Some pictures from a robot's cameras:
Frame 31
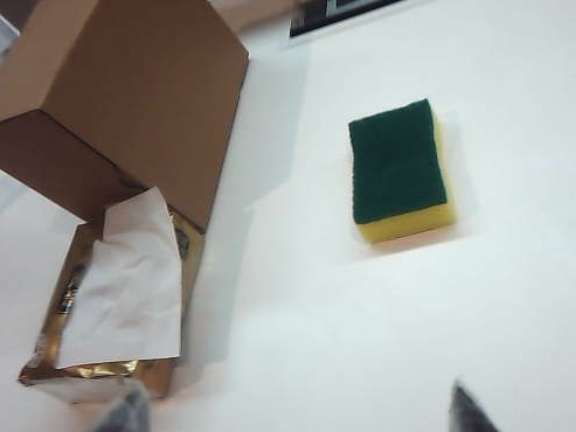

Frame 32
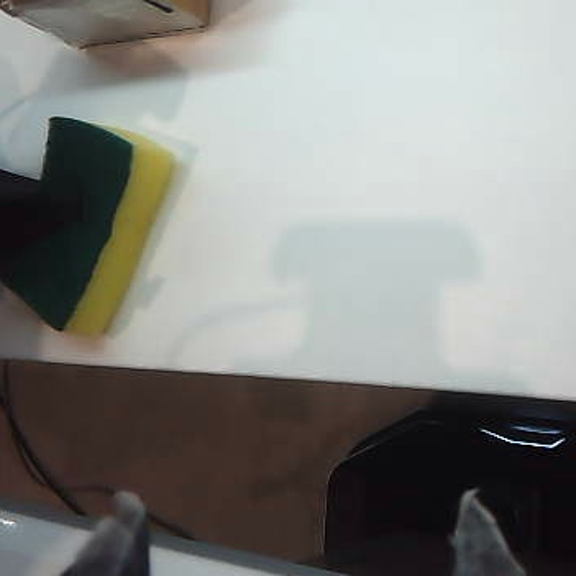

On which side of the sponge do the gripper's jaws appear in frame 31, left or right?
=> left
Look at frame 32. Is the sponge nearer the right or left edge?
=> left
